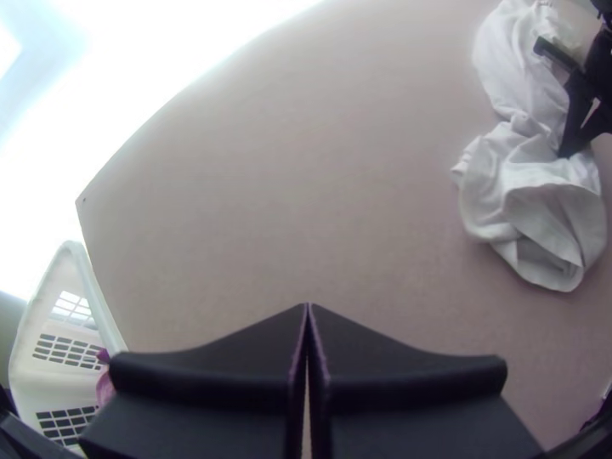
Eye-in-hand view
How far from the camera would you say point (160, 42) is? 41 cm
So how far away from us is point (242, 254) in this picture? 26 cm
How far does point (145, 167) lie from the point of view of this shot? 34 cm
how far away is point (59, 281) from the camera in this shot 32 cm
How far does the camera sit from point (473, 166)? 23 cm
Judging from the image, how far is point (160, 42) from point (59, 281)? 44 cm
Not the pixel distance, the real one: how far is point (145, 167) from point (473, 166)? 38 cm
